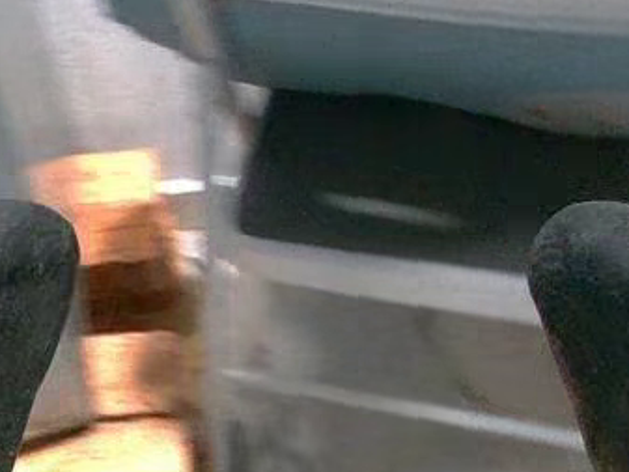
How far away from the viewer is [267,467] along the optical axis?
893 millimetres

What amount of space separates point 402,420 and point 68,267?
0.877 metres

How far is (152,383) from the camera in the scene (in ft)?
2.444

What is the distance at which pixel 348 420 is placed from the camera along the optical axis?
3.064ft

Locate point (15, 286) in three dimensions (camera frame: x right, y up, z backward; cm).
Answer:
(-3.3, -0.6, -8.0)

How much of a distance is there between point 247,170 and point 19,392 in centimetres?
55.0

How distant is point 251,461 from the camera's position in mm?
895

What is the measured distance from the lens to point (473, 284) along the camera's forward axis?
0.568 metres

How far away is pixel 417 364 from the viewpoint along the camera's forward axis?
0.976 metres

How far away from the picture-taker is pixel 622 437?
86 millimetres

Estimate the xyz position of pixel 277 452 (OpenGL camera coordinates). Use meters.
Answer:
(-0.046, -0.255, -0.905)

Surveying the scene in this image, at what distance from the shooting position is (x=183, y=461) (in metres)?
0.695

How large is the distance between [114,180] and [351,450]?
0.432 m

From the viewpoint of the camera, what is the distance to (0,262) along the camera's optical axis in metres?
0.078

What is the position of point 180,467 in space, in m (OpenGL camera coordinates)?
(-0.123, -0.210, -0.689)
